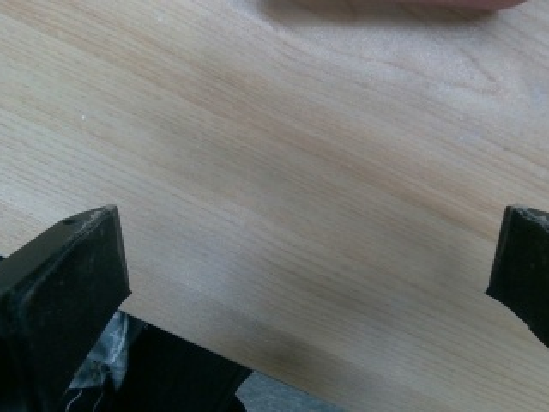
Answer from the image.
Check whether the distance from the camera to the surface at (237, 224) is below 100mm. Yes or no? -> No
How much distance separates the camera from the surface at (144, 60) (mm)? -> 121
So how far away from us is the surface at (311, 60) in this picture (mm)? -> 115
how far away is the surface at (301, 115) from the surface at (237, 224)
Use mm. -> 42
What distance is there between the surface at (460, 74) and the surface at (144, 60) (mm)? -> 99
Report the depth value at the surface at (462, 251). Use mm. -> 122
